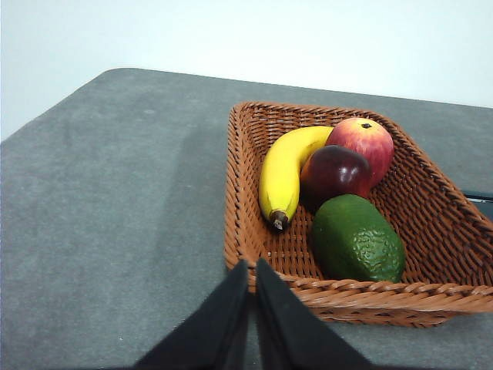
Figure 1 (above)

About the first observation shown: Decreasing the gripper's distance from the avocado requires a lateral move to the right.
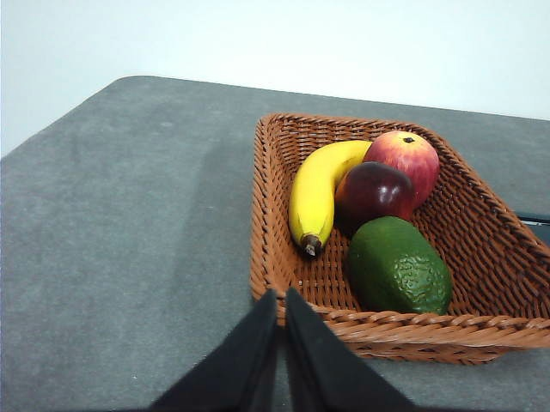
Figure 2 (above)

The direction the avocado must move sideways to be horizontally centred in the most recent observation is left.
